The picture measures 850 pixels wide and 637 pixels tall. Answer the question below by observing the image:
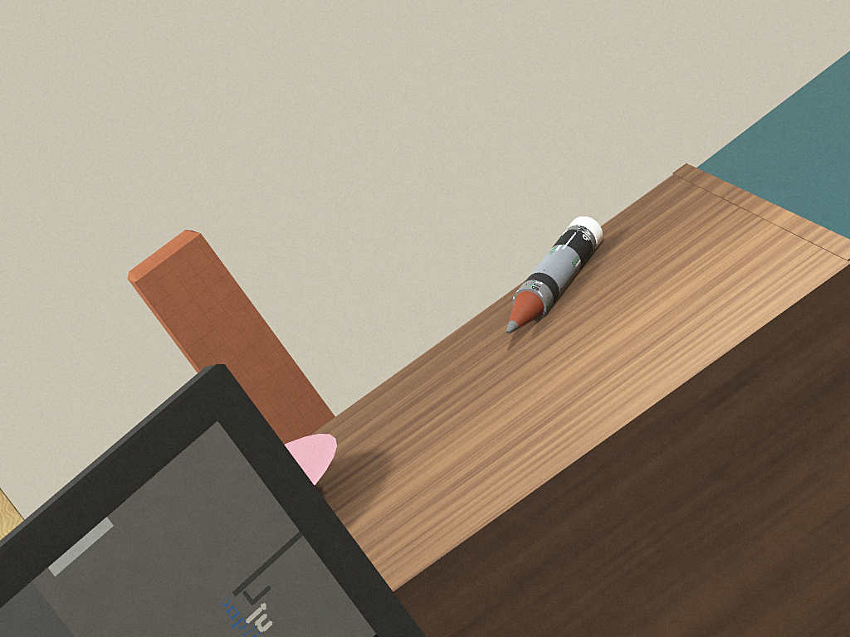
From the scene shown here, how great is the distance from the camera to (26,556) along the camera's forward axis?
52.7 centimetres

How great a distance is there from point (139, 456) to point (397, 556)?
36.0cm

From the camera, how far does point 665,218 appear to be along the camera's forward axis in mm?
1074

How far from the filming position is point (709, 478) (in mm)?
869

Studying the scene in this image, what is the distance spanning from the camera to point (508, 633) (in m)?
0.869

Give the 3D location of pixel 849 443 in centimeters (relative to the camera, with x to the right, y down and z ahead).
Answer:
(13.8, 4.1, 87.3)

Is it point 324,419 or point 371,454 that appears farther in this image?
point 324,419

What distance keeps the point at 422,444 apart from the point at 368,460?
0.118 feet

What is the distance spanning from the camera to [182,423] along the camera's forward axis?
54.7 cm

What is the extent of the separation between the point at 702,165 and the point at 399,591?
4.720 m

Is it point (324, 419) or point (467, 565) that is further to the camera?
point (324, 419)

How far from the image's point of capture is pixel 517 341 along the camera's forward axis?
105.0 centimetres

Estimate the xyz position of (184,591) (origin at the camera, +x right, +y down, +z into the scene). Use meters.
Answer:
(-0.049, 0.055, 0.542)

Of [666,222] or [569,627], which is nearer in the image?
[569,627]

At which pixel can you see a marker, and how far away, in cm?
(554, 272), 106.6 cm

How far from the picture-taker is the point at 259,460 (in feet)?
1.818

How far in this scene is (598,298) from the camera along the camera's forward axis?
3.375ft

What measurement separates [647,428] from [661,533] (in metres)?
0.035
